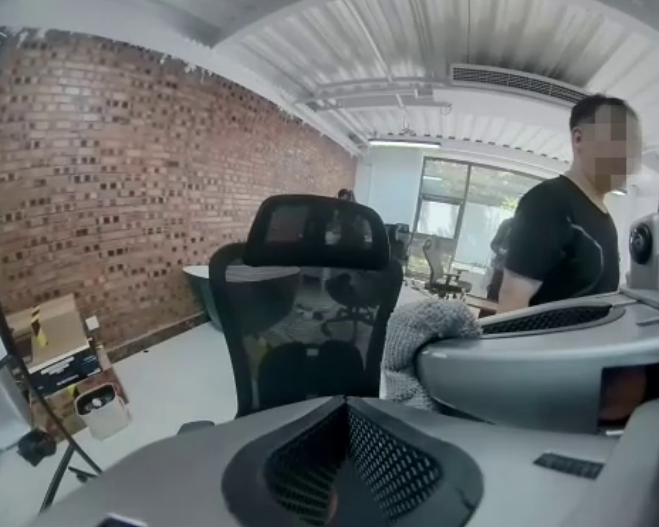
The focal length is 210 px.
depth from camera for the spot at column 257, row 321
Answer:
19.1 inches.
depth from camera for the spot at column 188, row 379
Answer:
47.5 inches.
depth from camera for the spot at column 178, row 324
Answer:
65.2 inches.
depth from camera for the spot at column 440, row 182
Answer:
137.6 inches.
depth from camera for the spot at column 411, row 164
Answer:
141.6 inches.
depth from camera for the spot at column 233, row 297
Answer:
18.5 inches.
